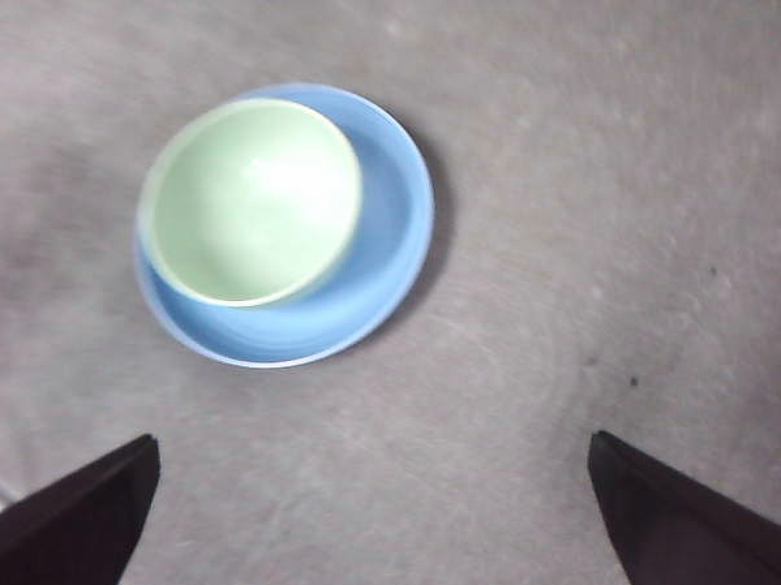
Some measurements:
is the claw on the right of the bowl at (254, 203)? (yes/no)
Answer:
Yes
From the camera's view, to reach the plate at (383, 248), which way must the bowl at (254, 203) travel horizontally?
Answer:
right
